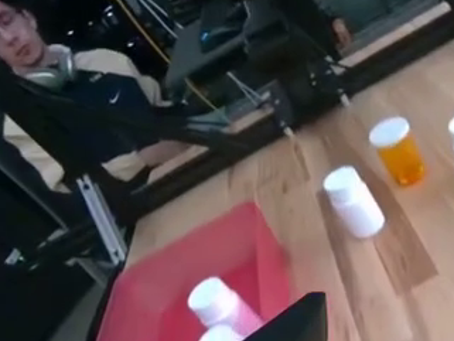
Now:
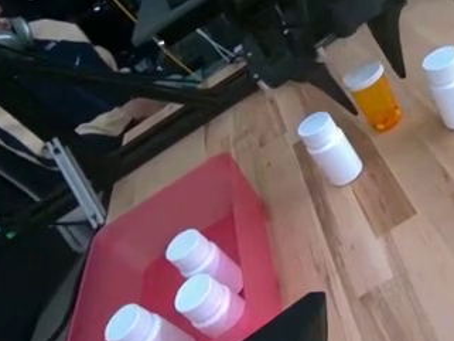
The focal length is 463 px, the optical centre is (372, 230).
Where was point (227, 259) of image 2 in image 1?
[247, 308]
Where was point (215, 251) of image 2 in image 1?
[236, 300]
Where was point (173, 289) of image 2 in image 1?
[193, 338]
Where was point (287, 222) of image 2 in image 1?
[308, 273]
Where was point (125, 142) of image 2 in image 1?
[150, 180]
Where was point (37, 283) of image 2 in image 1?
[49, 309]
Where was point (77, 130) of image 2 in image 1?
[105, 166]
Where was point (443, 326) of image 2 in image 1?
out of view
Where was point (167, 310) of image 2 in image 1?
out of view
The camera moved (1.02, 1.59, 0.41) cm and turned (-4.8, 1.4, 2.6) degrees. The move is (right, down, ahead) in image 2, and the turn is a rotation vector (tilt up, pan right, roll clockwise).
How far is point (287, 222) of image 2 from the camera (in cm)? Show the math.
In image 1: (308, 273)
Lens distortion: small
With the camera's turn undone = (308, 273) rotated by (4.8, -1.4, -2.6) degrees = (298, 237)
Disparity in y = 237 - 222 = 15 px
Pixels from centre = 237 - 230 = 7 px
Depth = (focal length * move down - pixels from centre * move ahead) / disparity = (463 * 1.59 - 7 * 0.41) / 15 = (736.17 - 2.87) / 15 = 733.3 / 15 = 48.9 cm
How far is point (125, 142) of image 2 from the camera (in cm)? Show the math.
In image 1: (150, 180)
Lens distortion: small
With the camera's turn undone = (150, 180) rotated by (4.8, -1.4, -2.6) degrees = (130, 150)
Disparity in y = 150 - 142 = 8 px, too small to triangulate
Depth by eye ≈ 83.0 cm
